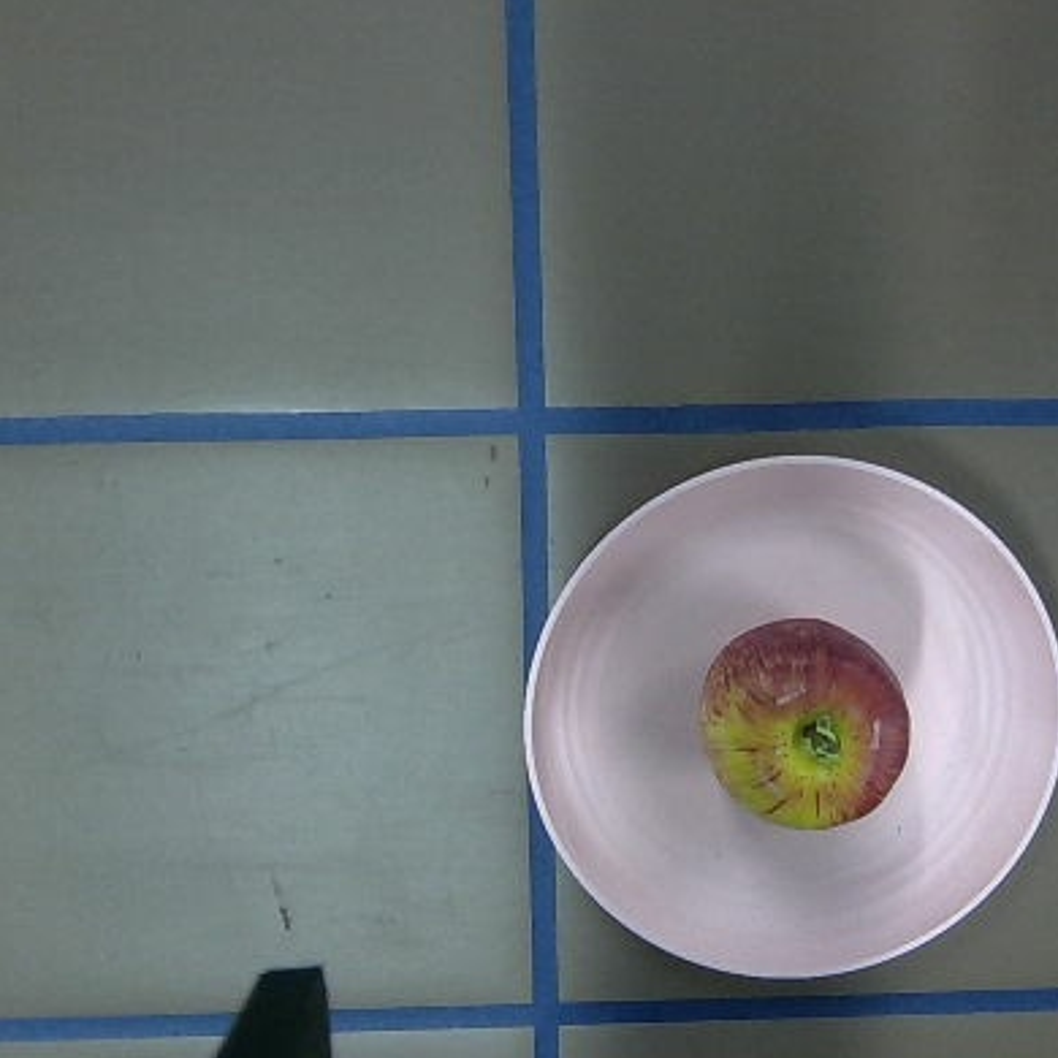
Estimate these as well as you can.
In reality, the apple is 68 millimeters wide.
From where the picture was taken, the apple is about 415 millimeters away.
